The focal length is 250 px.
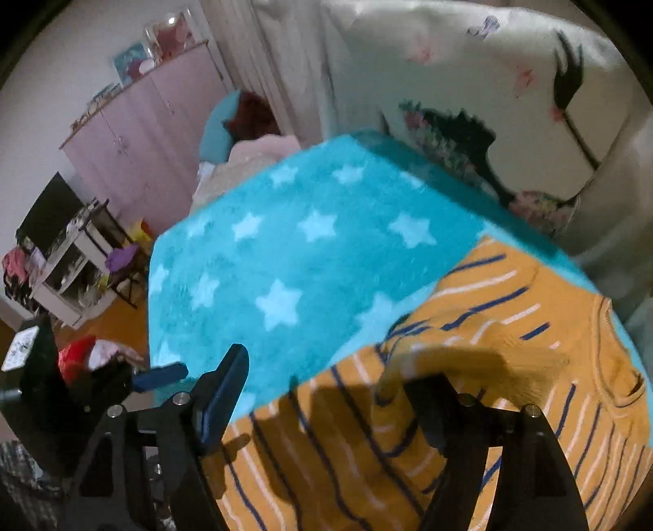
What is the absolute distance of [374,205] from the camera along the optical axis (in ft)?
0.977

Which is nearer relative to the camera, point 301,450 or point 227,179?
point 301,450

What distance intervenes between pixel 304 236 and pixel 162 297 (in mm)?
216

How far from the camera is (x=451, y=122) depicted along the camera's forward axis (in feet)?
0.675

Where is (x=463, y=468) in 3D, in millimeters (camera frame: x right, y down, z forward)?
(36, 49, 43)

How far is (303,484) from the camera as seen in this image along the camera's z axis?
13.8 cm

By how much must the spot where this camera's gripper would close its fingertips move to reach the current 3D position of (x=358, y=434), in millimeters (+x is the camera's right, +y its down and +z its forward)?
(24, 75, 26)

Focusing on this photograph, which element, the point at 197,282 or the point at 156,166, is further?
the point at 156,166

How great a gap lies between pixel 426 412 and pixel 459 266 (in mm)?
168

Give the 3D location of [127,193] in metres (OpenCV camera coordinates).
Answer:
(-1.380, -0.604, 1.286)

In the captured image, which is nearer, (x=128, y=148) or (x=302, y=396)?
(x=302, y=396)

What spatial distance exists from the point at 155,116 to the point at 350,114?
1444mm

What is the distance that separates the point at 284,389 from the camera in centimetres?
19.2

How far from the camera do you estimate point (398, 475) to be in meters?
0.128

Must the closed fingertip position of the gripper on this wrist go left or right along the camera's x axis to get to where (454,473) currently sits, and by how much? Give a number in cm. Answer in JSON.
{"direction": "right", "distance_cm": 3.2}

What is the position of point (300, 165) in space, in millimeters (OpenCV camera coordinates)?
(-38, -192, 390)

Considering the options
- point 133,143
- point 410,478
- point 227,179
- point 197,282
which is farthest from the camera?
point 133,143

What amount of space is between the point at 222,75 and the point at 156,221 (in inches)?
45.39

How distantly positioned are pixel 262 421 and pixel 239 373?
11.2cm

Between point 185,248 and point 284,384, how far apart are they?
0.271 m

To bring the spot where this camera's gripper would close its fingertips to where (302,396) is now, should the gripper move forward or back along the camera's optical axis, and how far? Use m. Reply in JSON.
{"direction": "forward", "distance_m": 0.054}

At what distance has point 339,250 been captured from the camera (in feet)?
0.878

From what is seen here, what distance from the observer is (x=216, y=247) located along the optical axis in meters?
0.325

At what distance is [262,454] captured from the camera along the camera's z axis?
15.9 cm

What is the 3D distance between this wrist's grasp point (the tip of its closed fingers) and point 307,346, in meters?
0.087

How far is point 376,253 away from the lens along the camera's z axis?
0.253 meters

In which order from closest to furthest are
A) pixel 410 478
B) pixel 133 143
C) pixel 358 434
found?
pixel 410 478, pixel 358 434, pixel 133 143
